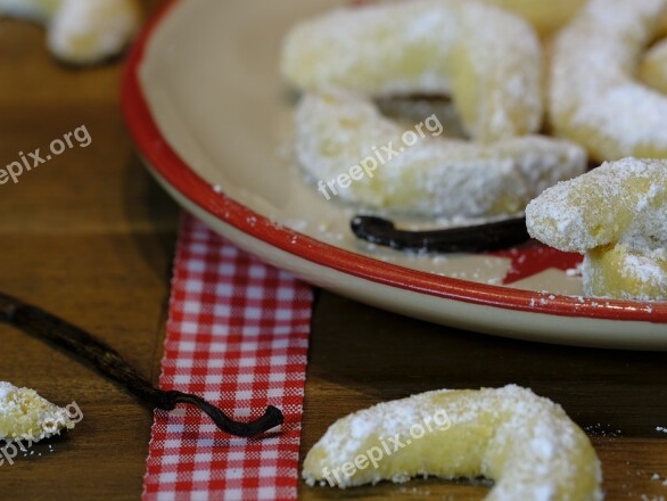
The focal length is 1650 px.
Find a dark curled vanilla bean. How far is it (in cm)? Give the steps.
Pixel: (443, 237)
Opposite edges: (352, 230), (527, 237)
Size in the image = √((527 - 352)² + (237 - 230)²) = 175 px
True size ≈ 3.7 cm
Distance = focal length · true size / size in the image = 1650 · 3.7 / 175 = 34.9 cm
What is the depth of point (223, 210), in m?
0.349
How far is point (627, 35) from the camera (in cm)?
39.3
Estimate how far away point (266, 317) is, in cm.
35.6
